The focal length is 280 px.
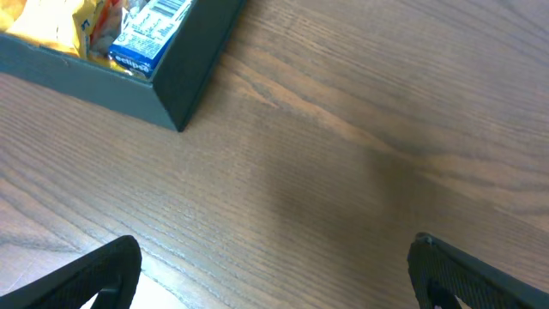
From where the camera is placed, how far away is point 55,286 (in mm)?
60

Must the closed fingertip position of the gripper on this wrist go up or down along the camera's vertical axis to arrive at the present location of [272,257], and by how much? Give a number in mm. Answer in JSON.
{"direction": "down", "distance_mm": 48}

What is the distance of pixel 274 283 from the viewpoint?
21.5 centimetres

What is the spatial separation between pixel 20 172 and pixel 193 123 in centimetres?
14.4

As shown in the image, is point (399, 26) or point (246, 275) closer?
point (246, 275)

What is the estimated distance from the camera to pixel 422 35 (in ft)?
1.004

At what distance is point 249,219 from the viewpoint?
229mm

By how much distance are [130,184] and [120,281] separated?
0.532 feet

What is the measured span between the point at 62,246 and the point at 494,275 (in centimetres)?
26.1

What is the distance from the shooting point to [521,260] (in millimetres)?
237

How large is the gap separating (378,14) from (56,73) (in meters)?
0.313

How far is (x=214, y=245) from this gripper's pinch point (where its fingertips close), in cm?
13.9

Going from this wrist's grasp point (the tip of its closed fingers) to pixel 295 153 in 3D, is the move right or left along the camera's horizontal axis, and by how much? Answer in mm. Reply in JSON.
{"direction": "right", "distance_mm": 21}

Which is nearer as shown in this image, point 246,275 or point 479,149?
point 246,275

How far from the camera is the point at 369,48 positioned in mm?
294

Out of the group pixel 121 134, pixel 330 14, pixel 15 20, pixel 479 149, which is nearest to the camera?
pixel 15 20

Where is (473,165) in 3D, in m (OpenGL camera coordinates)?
(0.192, -0.011, -0.262)

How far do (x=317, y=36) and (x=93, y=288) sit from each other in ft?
0.945

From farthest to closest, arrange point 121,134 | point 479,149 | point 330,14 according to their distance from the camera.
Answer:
point 330,14, point 479,149, point 121,134

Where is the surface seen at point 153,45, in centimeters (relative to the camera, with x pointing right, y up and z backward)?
(-8.3, 7.5, -19.3)

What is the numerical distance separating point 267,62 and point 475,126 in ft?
0.715

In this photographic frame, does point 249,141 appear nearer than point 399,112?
Yes

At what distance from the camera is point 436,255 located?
80 millimetres

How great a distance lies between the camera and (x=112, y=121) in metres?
0.245

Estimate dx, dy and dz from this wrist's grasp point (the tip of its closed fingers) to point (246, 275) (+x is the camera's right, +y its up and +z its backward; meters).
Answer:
(-0.019, -0.060, -0.121)

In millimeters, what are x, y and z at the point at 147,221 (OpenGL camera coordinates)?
(-99, -54, -221)

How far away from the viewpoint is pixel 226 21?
26.5cm
